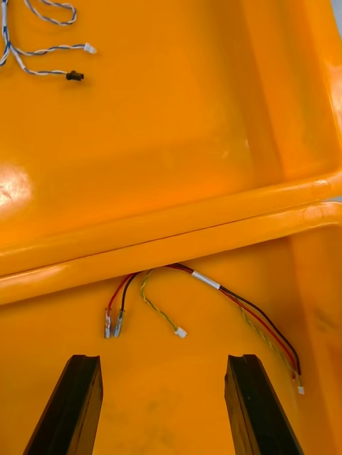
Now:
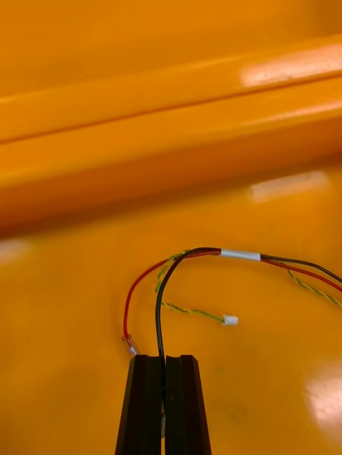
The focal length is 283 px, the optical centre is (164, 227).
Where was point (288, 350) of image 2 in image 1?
[212, 391]
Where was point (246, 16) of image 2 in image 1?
[184, 135]
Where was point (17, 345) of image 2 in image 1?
[11, 384]
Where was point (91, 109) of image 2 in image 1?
[49, 255]
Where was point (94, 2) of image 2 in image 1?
[67, 130]
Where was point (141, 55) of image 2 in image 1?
[102, 168]
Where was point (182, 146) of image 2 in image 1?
[107, 277]
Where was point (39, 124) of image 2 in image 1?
[16, 266]
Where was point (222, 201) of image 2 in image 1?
[162, 279]
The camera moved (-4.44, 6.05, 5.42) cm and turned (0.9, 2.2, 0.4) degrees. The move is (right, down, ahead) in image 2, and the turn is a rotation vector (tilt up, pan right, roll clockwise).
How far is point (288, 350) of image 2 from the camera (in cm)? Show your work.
In image 1: (212, 391)
Lens distortion: small
With the camera's turn undone = (212, 391) rotated by (-0.9, -2.2, -0.4) degrees = (202, 396)
Disparity in x = 202 - 288 = -86 px
Pixels from centre = 202 - 164 = 38 px
Depth = (focal length * move right - pixels from centre * move ahead) / disparity = (283 * (-4.44) - 38 * 5.42) / (-86) = (-1256.52 - 205.96) / (-86) = -1462.48 / (-86) = 17.0 cm
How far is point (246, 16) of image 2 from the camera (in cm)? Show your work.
In image 1: (184, 135)
Lens distortion: too large to triangulate
Depth: about 17.2 cm
